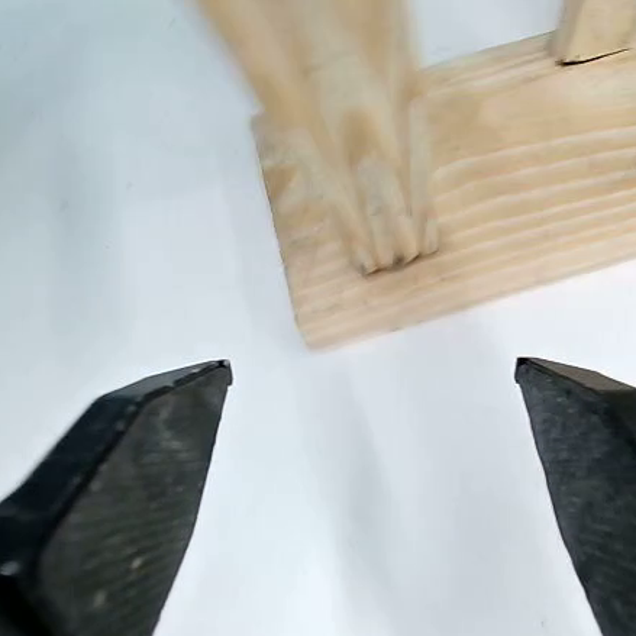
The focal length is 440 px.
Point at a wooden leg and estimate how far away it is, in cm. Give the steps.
Pixel: (597, 23)
Edges: (558, 29), (632, 29)
Apparent size = 632 − 558 = 74 px
Actual size ≈ 3.9 cm
Depth = focal length × actual size / apparent size = 440 × 3.9 / 74 = 23.2 cm
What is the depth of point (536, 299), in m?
0.19
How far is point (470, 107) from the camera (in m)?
0.23
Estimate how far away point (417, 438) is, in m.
0.17
